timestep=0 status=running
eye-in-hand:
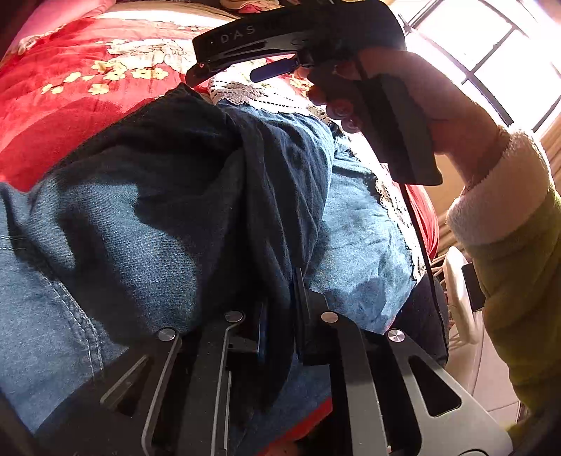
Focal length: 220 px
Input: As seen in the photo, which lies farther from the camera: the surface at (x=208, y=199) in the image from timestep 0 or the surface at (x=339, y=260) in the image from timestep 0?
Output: Of the pair the surface at (x=208, y=199) in the image from timestep 0 and the surface at (x=339, y=260) in the image from timestep 0, the one farther out is the surface at (x=339, y=260) in the image from timestep 0.
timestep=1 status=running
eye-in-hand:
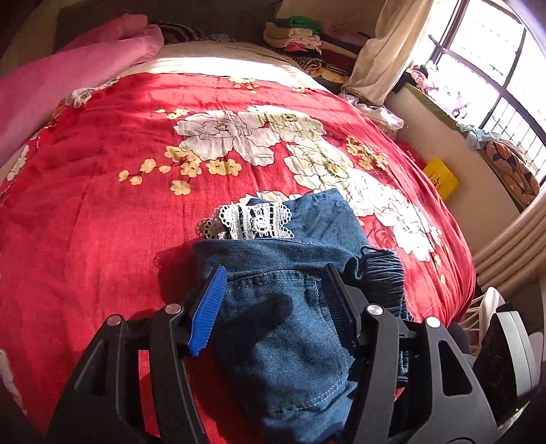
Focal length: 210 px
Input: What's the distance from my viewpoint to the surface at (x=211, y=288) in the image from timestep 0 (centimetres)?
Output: In camera coordinates, the surface at (x=211, y=288) in the image from timestep 0 has a depth of 8.4 cm.
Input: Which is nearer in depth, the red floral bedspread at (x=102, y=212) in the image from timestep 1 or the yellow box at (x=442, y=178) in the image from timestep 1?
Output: The nearer to the camera, of the red floral bedspread at (x=102, y=212) in the image from timestep 1 and the yellow box at (x=442, y=178) in the image from timestep 1, is the red floral bedspread.
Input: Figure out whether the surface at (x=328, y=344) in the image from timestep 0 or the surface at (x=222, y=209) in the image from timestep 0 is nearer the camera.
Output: In the comparison between the surface at (x=222, y=209) in the image from timestep 0 and the surface at (x=328, y=344) in the image from timestep 0, the closer to the camera is the surface at (x=328, y=344) in the image from timestep 0.
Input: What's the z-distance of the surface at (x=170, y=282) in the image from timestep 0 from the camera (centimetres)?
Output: The camera's distance to the surface at (x=170, y=282) in the image from timestep 0 comes out to 6.9 cm.
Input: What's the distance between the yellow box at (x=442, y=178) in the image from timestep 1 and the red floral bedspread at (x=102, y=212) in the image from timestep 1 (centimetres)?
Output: The 3D distance between the yellow box at (x=442, y=178) in the image from timestep 1 and the red floral bedspread at (x=102, y=212) in the image from timestep 1 comes to 163.1 cm.
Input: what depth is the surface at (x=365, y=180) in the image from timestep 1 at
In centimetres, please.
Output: From where the picture was taken, the surface at (x=365, y=180) in the image from timestep 1 is about 33.0 cm away.
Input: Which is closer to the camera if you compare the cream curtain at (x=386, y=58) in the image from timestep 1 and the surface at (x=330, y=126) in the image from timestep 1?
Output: Comparing the cream curtain at (x=386, y=58) in the image from timestep 1 with the surface at (x=330, y=126) in the image from timestep 1, the nearer to the camera is the surface at (x=330, y=126) in the image from timestep 1.
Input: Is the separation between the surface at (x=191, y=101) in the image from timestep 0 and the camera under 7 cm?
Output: nope
